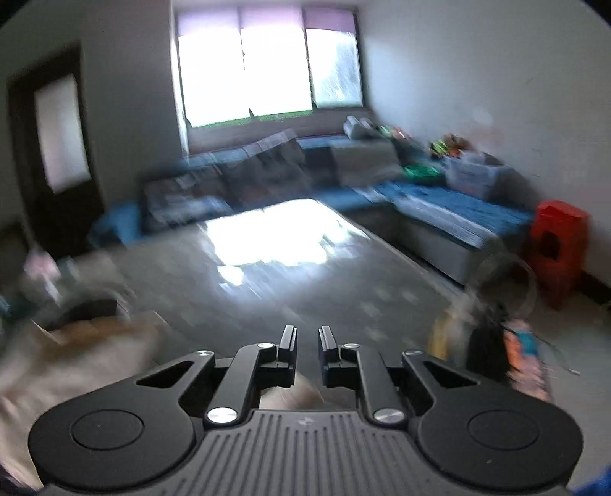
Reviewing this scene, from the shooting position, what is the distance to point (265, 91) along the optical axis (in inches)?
103.51

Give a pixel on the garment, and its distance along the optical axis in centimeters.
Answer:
[76, 363], 27.1 centimeters

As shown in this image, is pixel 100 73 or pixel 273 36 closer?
pixel 100 73

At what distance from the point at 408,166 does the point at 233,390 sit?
8.144ft

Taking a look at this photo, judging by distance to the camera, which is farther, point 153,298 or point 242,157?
point 242,157

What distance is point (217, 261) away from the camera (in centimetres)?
49.5

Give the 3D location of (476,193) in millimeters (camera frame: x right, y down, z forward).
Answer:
(1180, -488, 1656)

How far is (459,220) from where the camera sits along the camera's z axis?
1.288 m

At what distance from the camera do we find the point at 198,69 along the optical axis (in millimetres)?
2272

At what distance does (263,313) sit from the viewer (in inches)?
13.79

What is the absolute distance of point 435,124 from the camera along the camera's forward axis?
2116 millimetres

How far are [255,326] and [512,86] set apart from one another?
2141 millimetres

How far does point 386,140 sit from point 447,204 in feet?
3.683

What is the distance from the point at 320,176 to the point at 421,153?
37.01 inches

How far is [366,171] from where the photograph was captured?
218.6cm

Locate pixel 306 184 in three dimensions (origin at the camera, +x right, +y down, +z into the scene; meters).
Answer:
(0.011, -0.607, 2.109)

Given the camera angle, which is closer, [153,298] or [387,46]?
[153,298]

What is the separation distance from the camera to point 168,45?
1572mm
